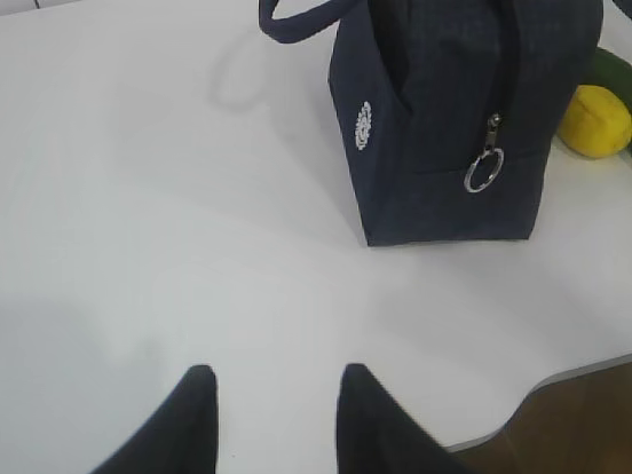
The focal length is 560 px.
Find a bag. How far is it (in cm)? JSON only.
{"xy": [452, 92], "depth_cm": 30.8}
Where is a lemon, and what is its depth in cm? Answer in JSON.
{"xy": [594, 128], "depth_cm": 44.4}
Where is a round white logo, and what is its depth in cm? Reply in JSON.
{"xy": [363, 126], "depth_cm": 40.9}
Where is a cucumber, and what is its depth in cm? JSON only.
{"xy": [610, 73], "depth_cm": 46.9}
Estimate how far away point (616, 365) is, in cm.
37.1
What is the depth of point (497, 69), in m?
0.298
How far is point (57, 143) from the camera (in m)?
0.515
